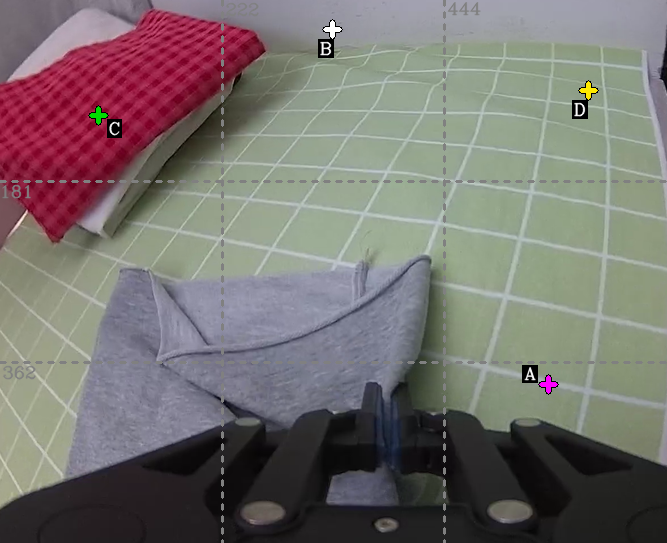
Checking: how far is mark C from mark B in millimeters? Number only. 259
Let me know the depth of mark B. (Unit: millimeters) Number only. 408
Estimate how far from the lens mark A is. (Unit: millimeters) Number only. 149
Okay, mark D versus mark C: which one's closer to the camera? mark D
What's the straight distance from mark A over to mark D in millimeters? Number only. 238
